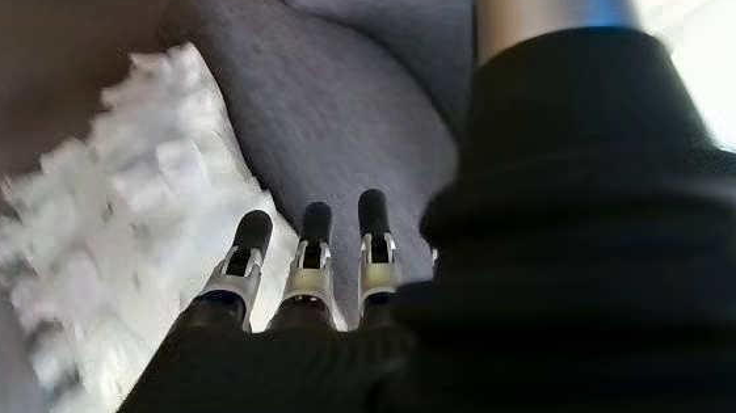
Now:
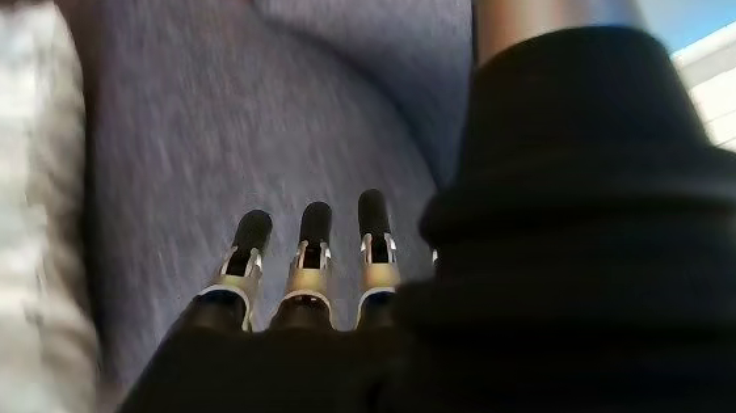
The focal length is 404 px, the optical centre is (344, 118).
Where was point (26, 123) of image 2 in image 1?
[217, 129]
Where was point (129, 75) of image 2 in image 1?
[253, 82]
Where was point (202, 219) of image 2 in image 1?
[334, 163]
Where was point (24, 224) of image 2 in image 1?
[249, 188]
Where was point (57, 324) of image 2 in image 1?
[291, 236]
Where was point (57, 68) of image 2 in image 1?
[211, 89]
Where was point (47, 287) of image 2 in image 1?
[278, 218]
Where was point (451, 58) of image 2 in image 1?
[430, 9]
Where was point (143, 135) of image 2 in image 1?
[281, 120]
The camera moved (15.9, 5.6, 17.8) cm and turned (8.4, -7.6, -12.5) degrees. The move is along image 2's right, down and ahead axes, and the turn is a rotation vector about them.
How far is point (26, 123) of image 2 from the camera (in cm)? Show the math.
Same point in image 1: (217, 129)
Lens distortion: small
Without the rotation = (217, 129) rotated by (-8.4, 7.6, 12.5) degrees = (267, 166)
Shift in x = 267 − 26 = 241 px
Pixels from centre = 267 − 344 = -77 px
Depth = (focal length × move right − pixels from centre × move ahead) / shift = (404 × 15.9 − (-77) × 17.8) / 241 = (6423.6 − (-1370.6)) / 241 = 7794.2 / 241 = 32.3 cm
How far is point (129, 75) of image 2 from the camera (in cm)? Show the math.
Same point in image 1: (253, 82)
Lens distortion: small
Without the rotation = (253, 82) rotated by (-8.4, 7.6, 12.5) degrees = (311, 128)
Shift in x = 311 − 129 = 182 px
Pixels from centre = 311 − 344 = -33 px
Depth = (focal length × move right − pixels from centre × move ahead) / shift = (404 × 15.9 − (-33) × 17.8) / 182 = (6423.6 − (-587.4)) / 182 = 7011 / 182 = 38.5 cm
